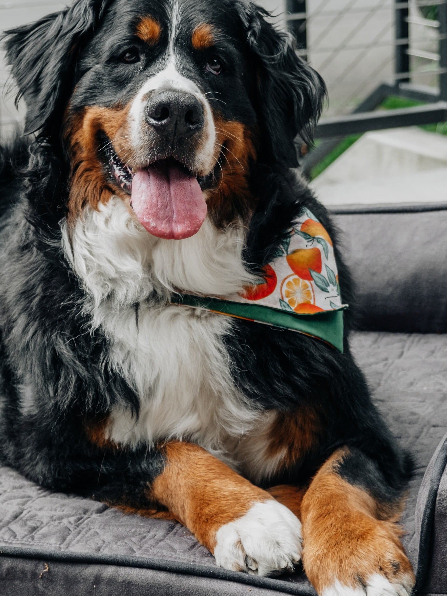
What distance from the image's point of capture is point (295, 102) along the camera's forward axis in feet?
7.98

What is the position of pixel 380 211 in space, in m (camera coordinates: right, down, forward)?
(0.47, -0.26, 3.68)

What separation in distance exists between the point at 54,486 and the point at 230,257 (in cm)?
58

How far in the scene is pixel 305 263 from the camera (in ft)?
8.16

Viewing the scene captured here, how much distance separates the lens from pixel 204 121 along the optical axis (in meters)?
2.19

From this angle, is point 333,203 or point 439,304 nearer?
point 439,304

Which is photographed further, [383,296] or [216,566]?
[383,296]

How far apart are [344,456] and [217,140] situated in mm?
645

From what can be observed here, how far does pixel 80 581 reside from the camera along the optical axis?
2.11m

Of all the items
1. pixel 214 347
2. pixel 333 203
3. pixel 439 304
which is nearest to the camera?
pixel 214 347

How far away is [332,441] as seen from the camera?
95.4 inches

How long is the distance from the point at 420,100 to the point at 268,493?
145 inches

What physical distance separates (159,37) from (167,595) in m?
1.02

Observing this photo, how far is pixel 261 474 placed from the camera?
2464 mm

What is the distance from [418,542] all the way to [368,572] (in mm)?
113

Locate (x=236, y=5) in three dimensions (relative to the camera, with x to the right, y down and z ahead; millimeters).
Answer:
(28, -586, 2397)

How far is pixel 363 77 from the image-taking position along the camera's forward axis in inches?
293

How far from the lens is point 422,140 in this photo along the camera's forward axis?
18.6 feet

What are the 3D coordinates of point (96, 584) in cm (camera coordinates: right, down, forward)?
(-22, 49, 210)

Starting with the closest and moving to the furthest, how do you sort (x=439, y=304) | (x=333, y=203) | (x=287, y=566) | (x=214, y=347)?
(x=287, y=566)
(x=214, y=347)
(x=439, y=304)
(x=333, y=203)

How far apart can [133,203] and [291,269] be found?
38cm

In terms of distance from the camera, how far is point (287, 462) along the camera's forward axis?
7.99ft

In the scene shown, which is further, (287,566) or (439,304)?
(439,304)
